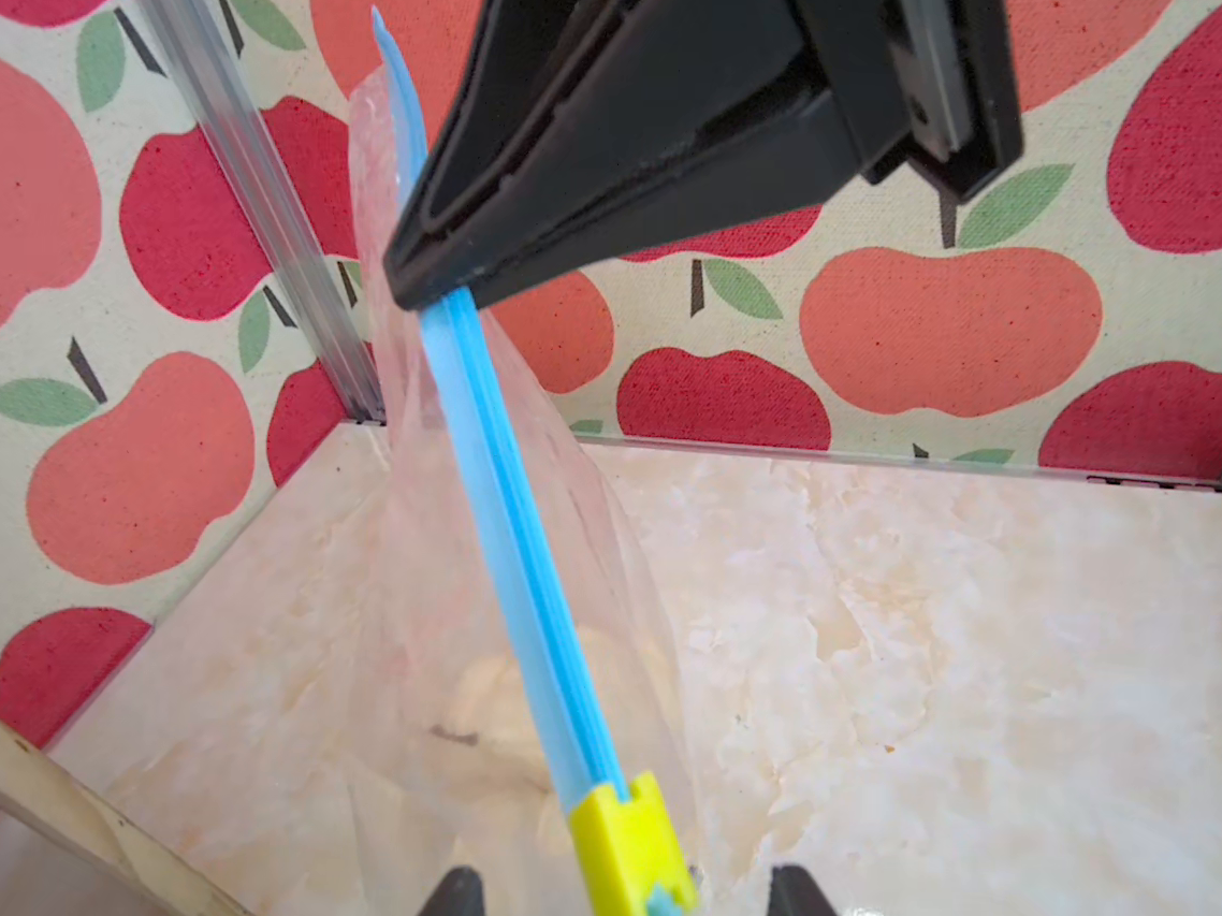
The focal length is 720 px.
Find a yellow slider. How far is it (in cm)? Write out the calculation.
Location: (635, 871)
Edge pixels: (584, 875), (678, 841)
Size in pixels = √((678 − 584)² + (875 − 841)²) = 100 px
True size ≈ 1.3 cm
Depth = focal length × true size / size in pixels = 720 × 1.3 / 100 = 9.4 cm
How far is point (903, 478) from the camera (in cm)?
49.6
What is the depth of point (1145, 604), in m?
0.397
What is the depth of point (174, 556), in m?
0.583
